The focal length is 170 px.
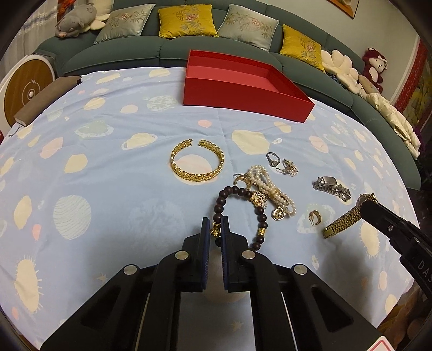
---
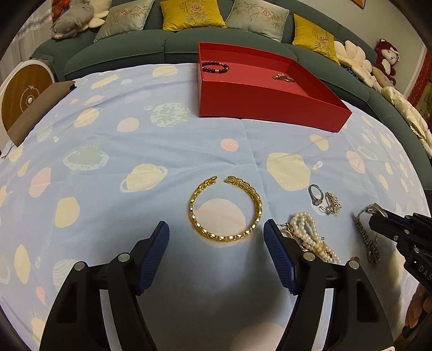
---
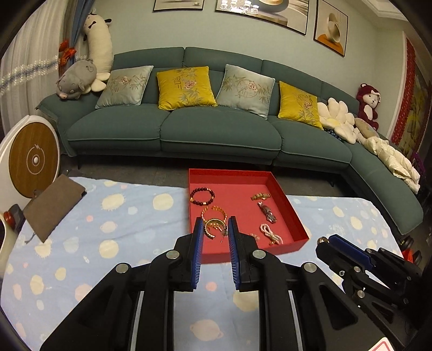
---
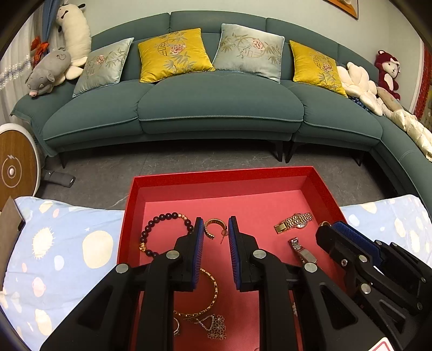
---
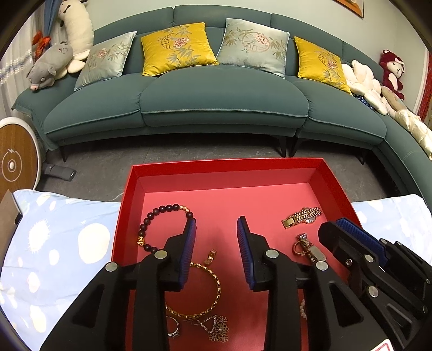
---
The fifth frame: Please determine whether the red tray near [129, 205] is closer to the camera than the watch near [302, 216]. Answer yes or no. yes
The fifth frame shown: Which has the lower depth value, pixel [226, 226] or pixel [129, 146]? pixel [226, 226]
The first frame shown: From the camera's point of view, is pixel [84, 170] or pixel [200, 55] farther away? pixel [200, 55]
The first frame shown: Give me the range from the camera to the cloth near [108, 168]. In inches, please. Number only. 6.1
